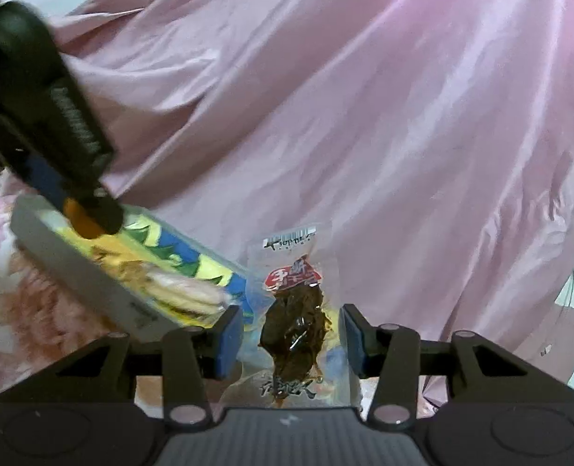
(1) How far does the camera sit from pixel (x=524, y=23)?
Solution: 47.8 centimeters
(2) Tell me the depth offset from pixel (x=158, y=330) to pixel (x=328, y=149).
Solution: 32.3 centimeters
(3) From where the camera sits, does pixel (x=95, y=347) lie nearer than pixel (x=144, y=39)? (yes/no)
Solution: yes
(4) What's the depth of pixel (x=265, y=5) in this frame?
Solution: 54.2 centimeters
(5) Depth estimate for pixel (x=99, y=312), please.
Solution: 25.8 centimeters
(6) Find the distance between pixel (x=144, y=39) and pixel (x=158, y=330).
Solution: 50.6 centimeters
